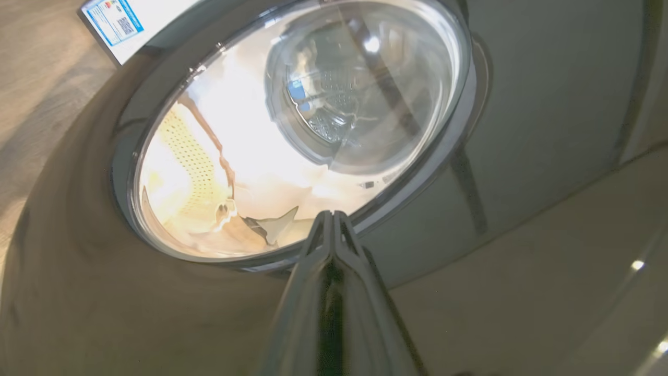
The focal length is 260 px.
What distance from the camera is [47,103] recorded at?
1.368 feet

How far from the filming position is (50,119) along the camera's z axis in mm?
421

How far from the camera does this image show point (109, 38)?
18.29 inches

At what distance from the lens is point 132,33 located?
1.450 feet

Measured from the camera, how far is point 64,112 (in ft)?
1.45

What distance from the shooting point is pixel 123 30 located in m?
0.44
